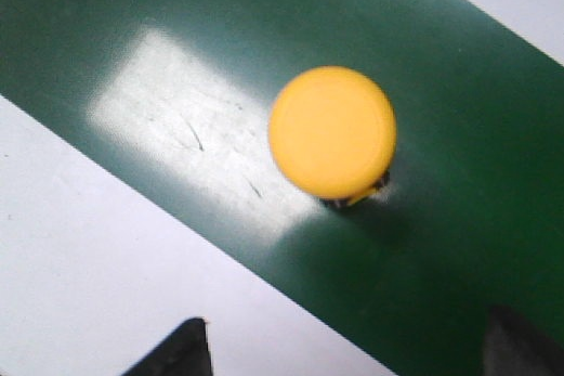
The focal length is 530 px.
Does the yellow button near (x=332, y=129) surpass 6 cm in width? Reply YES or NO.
NO

